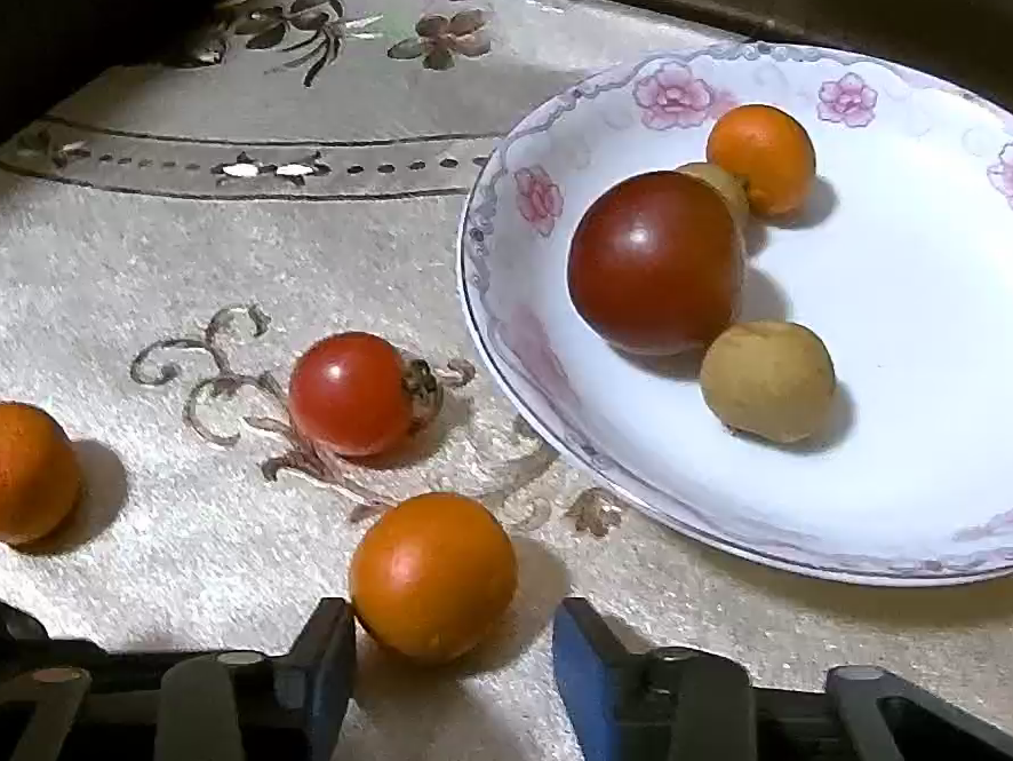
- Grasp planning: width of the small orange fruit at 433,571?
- roughly 3 cm
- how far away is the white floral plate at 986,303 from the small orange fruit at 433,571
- roughly 16 cm
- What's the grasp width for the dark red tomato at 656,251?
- roughly 4 cm
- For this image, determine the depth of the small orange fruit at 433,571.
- roughly 14 cm
